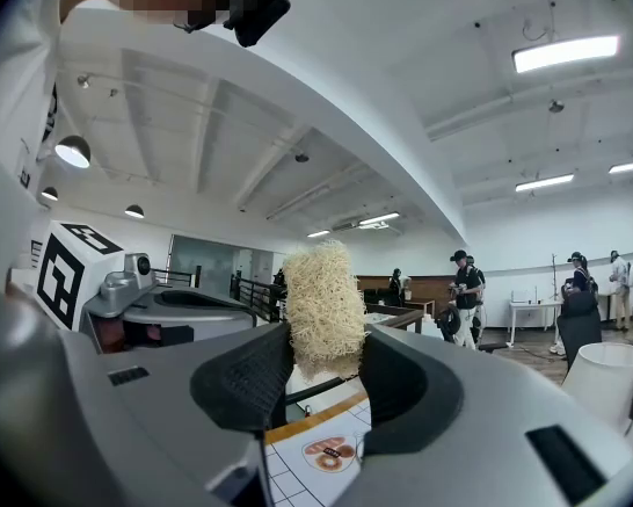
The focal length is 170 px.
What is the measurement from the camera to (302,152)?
7.264 ft

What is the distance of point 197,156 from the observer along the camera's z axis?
10.410ft

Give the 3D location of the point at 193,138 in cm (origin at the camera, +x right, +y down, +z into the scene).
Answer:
(-255.9, -227.6, 277.0)

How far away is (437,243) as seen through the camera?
4.182 meters

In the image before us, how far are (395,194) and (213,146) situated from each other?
13.952 ft

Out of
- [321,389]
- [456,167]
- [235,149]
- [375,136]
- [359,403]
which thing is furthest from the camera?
[235,149]

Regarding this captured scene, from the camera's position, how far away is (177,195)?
487.5 cm

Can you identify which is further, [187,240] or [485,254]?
[187,240]

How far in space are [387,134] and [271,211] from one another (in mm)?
5543

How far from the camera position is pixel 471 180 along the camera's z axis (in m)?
2.631

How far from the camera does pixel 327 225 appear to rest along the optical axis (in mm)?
6173

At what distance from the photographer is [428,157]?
71.14 inches

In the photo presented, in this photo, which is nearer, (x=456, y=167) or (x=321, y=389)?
(x=321, y=389)

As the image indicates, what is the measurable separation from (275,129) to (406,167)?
240.0 centimetres

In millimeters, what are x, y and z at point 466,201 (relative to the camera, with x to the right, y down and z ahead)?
(3644, -1235, 3306)

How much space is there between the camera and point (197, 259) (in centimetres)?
585.1

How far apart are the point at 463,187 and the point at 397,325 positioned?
3561mm

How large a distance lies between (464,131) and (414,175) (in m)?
1.837

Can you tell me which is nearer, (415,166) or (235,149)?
(415,166)

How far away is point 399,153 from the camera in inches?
47.36

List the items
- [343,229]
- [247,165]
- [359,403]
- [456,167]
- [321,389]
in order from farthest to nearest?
[343,229], [247,165], [456,167], [321,389], [359,403]

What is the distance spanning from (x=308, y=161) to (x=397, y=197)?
7.673ft

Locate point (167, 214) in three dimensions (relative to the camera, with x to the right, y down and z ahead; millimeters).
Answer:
(-4870, -1201, 4731)
